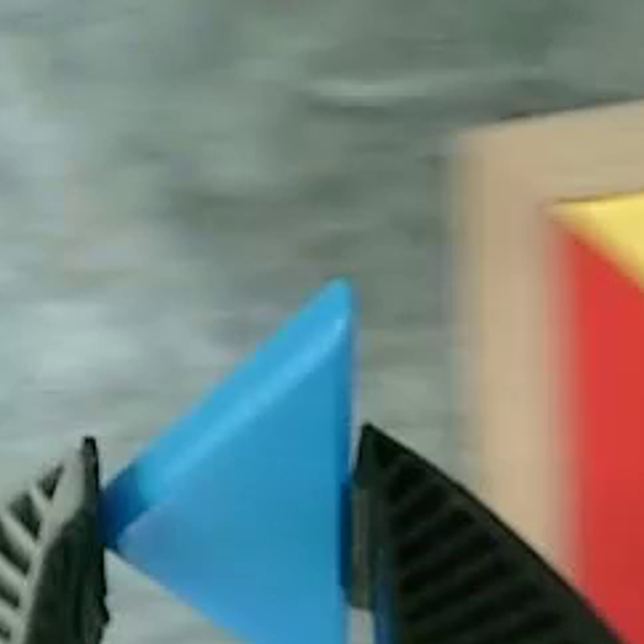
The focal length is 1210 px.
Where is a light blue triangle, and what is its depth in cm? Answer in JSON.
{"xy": [256, 520], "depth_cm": 11.5}
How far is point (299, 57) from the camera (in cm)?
14.8
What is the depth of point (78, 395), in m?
0.159
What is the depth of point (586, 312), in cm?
14.9
